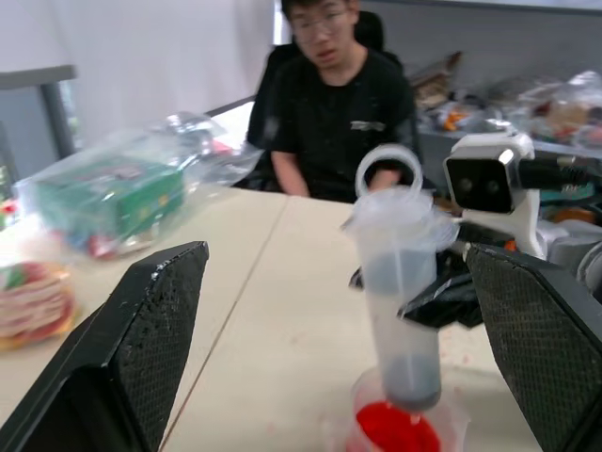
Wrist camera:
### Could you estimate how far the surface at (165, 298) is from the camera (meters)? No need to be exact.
about 0.07 m

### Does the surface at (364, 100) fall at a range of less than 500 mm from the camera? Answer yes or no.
no

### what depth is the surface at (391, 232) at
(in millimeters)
about 176 mm

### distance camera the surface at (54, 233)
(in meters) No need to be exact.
about 0.53 m

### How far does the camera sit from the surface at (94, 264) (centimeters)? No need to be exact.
about 49 cm

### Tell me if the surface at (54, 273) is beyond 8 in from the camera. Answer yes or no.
yes

